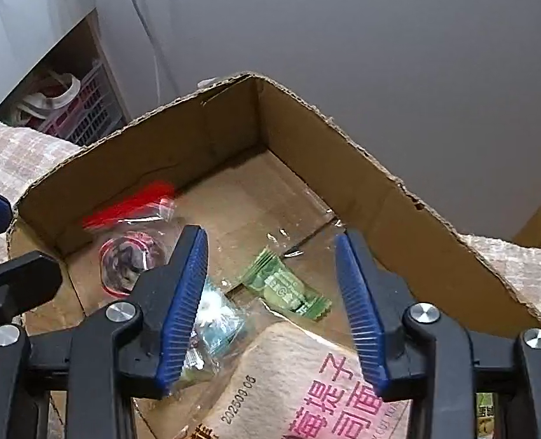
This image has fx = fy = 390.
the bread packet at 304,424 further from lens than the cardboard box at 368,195 No
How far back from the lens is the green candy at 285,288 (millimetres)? I'd say 211 mm.
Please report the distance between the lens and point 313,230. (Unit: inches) Point 313,230 sits about 8.8 in away.
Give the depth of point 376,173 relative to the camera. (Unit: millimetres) Approximately 178 mm.
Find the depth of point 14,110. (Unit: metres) Its depth is about 0.650 m.
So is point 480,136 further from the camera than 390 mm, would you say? Yes
